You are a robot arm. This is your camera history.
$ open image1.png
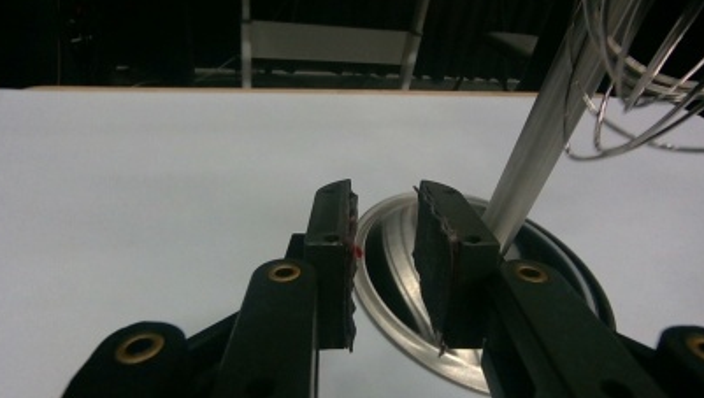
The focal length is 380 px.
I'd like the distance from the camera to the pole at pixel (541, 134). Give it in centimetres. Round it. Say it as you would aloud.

sixteen centimetres

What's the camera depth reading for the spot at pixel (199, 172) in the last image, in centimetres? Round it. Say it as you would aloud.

twenty-six centimetres

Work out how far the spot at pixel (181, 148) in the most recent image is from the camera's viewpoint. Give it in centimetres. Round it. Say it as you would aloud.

twenty-eight centimetres

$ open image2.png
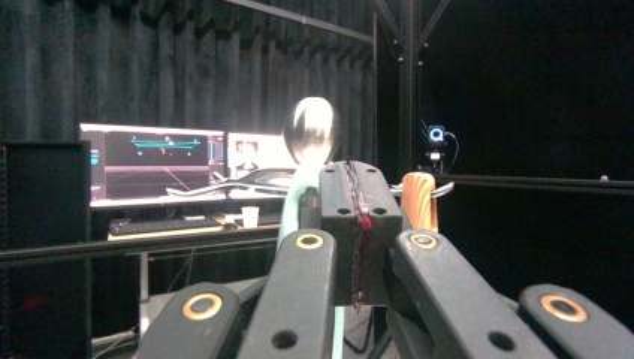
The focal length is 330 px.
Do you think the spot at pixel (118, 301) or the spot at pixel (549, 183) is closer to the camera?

the spot at pixel (549, 183)

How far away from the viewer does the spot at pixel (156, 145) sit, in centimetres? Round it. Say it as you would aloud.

one hundred forty-four centimetres

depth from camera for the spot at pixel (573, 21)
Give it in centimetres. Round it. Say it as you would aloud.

one hundred two centimetres

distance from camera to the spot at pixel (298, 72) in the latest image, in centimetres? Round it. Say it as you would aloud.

two hundred twenty-four centimetres

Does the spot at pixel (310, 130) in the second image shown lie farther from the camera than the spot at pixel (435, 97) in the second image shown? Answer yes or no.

no

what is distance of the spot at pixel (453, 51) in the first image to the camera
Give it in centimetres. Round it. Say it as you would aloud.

two hundred seven centimetres

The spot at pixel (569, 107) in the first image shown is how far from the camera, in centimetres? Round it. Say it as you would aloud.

sixteen centimetres

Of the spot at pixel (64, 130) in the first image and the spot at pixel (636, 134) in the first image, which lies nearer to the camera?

the spot at pixel (64, 130) in the first image

